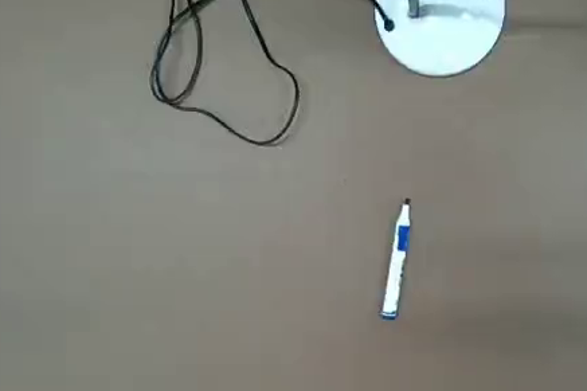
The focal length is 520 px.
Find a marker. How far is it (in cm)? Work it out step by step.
Pixel: (403, 222)
Edges: (388, 319), (408, 199)
Span in pixels = sqrt((408 - 388)^2 + (319 - 199)^2) = 122 px
True span: about 13.9 cm
Distance = focal length * true span / span in pixels = 520 * 13.9 / 122 = 59.2 cm
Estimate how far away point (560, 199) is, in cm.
59.0
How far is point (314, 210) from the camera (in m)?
0.591
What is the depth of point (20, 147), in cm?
58.2
